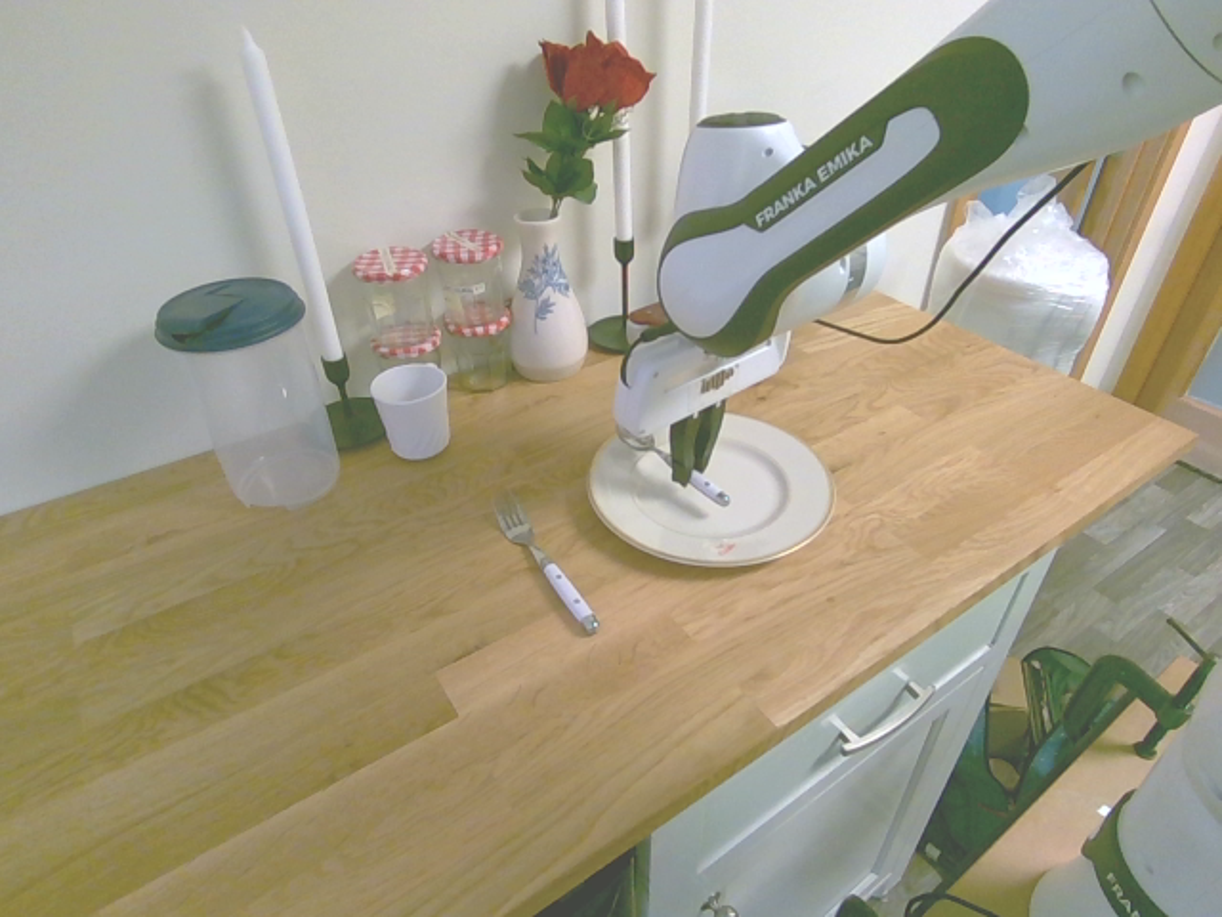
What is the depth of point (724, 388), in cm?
71.1
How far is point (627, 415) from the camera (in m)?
0.66
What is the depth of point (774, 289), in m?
0.46
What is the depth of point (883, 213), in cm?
40.0
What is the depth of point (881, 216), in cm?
40.2
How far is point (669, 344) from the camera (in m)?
0.65
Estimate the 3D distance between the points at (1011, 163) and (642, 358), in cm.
31.7
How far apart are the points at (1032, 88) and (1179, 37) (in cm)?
5.5
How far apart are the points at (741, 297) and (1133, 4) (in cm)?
22.7
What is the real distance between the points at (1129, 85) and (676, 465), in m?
0.50
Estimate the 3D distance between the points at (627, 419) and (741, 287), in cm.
21.1
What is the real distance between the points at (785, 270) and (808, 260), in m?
0.02
